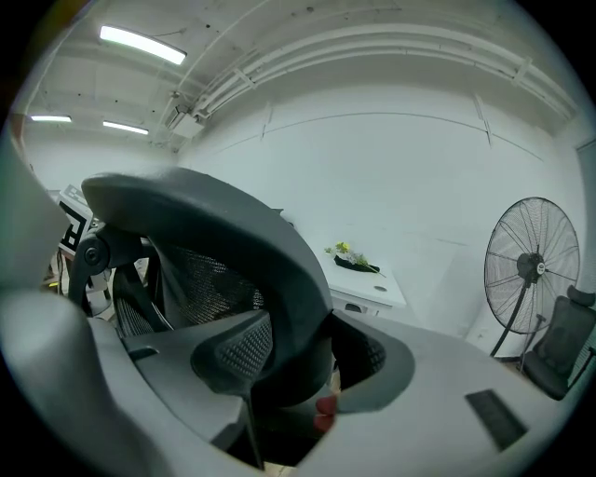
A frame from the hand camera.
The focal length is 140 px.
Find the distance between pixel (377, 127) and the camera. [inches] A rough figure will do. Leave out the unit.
55
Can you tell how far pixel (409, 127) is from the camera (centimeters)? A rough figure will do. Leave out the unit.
122
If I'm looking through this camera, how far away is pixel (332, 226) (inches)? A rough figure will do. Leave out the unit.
69
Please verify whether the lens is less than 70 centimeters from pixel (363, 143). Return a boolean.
false
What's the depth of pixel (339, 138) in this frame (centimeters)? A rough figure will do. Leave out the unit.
165
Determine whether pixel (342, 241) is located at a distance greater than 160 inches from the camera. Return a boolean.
false
